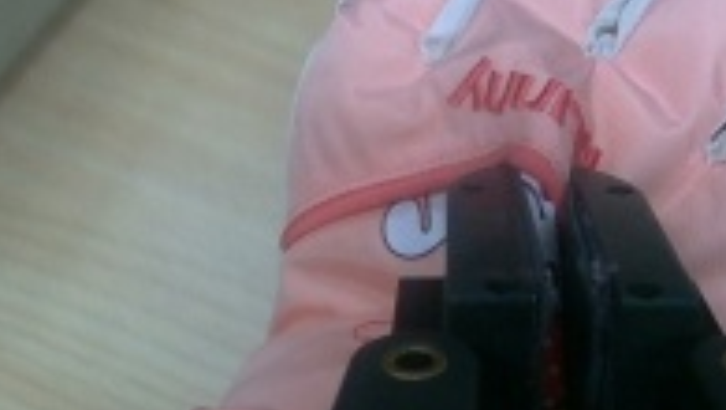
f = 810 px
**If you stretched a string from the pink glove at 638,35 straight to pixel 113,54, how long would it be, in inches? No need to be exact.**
Around 9 in.

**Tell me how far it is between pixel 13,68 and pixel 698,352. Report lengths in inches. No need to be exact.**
Around 11 in.

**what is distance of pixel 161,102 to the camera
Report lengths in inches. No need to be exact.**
Around 11 in.

